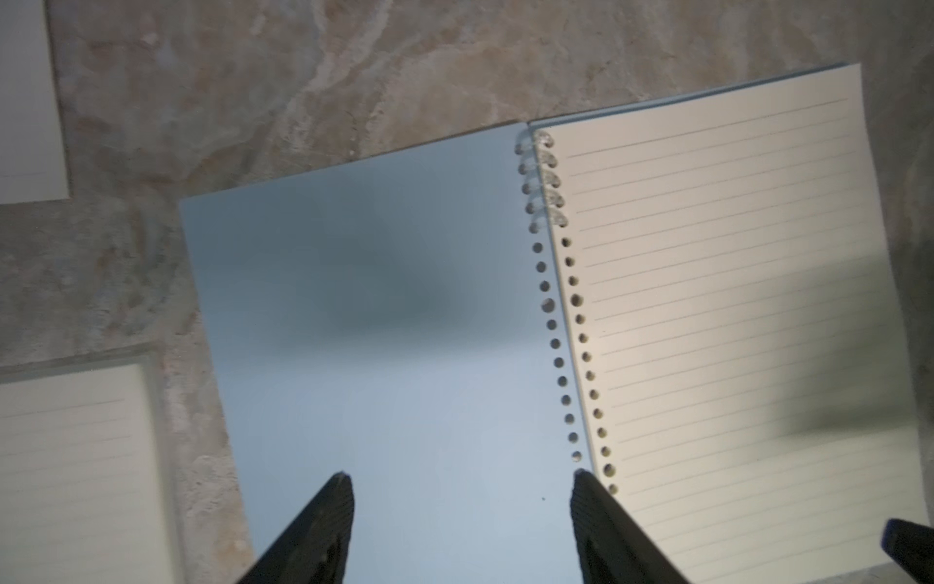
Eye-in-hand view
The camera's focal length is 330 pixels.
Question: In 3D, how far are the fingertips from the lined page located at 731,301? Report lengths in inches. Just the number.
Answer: 6.8

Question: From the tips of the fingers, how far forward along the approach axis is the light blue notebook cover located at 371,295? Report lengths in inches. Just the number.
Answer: 3.6

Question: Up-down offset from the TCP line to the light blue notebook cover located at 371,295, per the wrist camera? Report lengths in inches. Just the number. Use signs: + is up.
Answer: +0.4

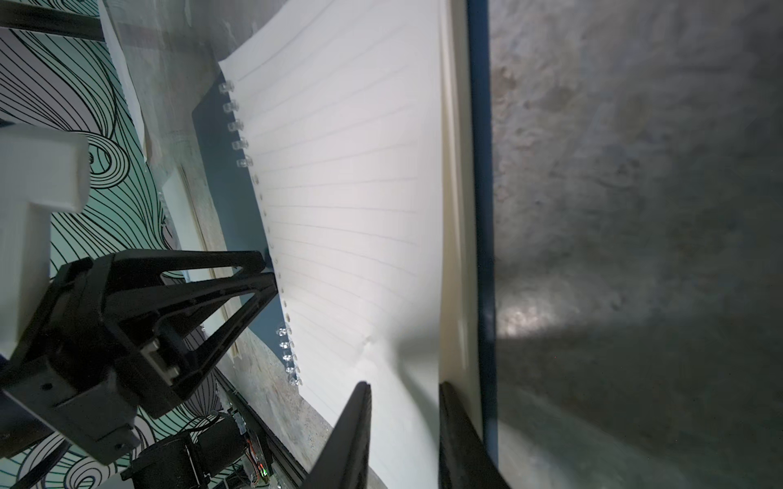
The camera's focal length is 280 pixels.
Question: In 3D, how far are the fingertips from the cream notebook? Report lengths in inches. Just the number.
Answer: 3.9

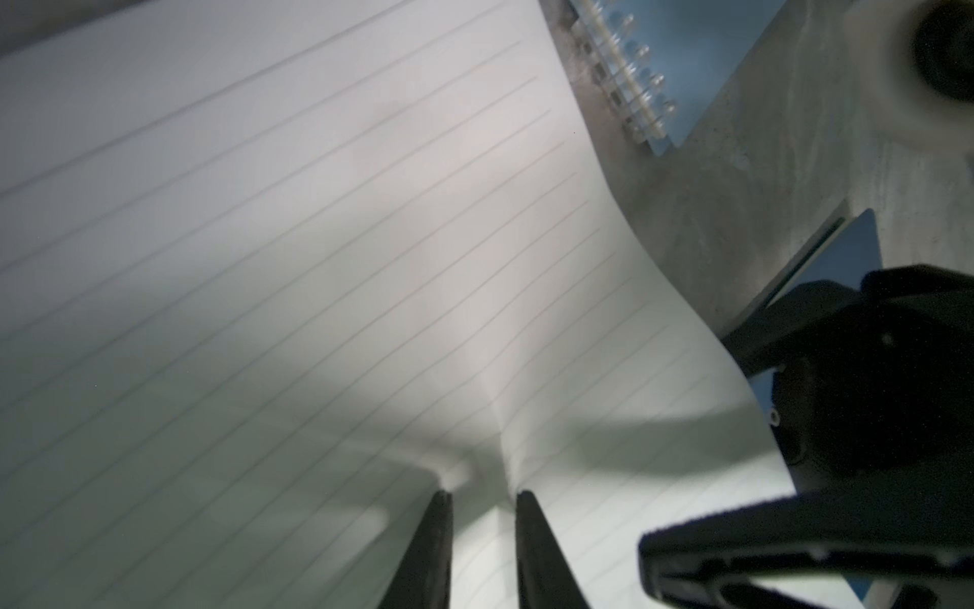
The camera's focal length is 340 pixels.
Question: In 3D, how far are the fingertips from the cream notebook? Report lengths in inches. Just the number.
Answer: 2.5

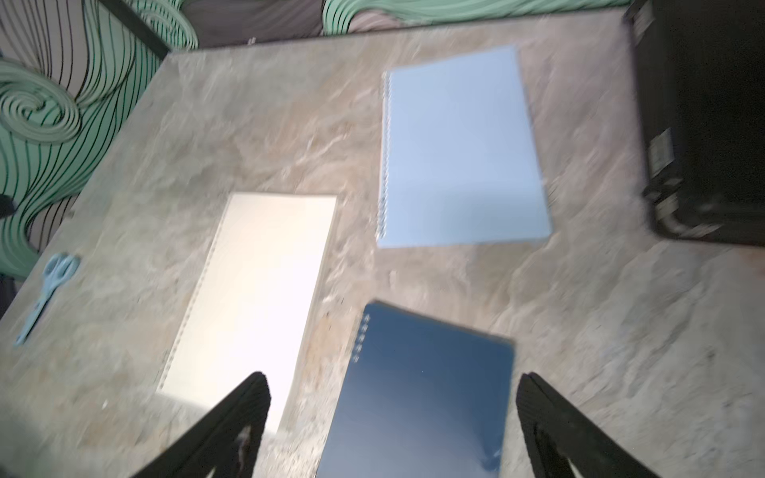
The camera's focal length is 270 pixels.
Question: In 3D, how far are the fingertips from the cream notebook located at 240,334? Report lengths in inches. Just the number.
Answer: 11.8

